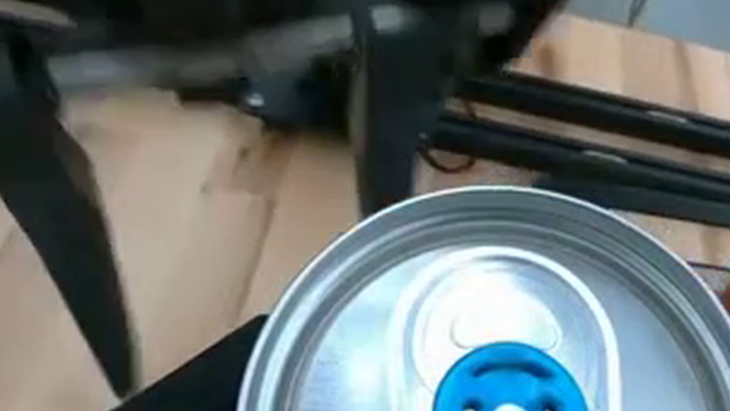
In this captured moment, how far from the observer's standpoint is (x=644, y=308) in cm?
8.1

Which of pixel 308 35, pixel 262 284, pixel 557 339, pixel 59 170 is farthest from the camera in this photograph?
pixel 262 284

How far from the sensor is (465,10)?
0.631ft

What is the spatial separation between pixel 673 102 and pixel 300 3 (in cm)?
46.0

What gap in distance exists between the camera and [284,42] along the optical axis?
207mm

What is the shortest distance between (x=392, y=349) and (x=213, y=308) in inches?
14.39

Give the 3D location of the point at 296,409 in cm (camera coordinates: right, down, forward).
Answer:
(-0.7, 2.0, 7.9)

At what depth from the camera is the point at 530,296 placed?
8.1cm

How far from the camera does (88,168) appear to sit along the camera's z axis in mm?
208

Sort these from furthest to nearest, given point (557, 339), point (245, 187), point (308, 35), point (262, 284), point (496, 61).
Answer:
1. point (245, 187)
2. point (262, 284)
3. point (496, 61)
4. point (308, 35)
5. point (557, 339)

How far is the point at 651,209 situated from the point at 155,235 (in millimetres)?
318

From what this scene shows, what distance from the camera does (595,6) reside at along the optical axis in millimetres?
2100

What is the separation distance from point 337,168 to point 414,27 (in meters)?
0.318

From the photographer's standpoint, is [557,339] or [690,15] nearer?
[557,339]

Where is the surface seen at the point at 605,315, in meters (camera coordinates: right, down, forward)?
(0.025, 0.011, 0.080)

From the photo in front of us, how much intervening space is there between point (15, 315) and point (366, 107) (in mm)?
295

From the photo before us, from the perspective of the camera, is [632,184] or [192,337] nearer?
[192,337]

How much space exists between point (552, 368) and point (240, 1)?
5.72 inches

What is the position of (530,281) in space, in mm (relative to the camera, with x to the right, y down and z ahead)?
(18, 8, 82)

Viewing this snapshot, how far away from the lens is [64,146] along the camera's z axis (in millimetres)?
192

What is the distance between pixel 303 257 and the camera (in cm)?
46.0

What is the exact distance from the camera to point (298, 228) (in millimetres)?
473

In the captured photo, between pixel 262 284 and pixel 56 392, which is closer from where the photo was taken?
pixel 56 392
